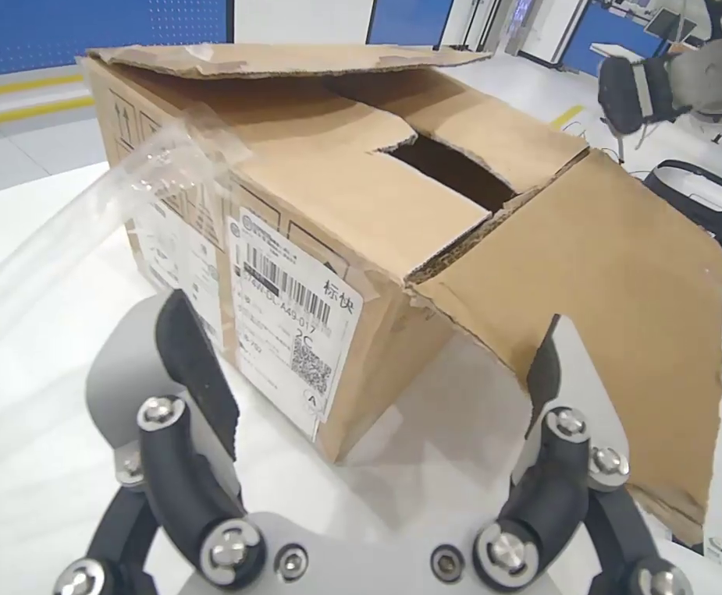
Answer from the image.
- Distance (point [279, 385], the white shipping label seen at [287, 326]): 6cm
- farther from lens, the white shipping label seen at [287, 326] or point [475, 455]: Point [475, 455]
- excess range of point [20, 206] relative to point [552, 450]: 26cm
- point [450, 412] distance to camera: 28cm
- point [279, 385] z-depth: 23cm
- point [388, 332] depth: 15cm
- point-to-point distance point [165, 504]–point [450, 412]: 25cm
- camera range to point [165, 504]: 6cm
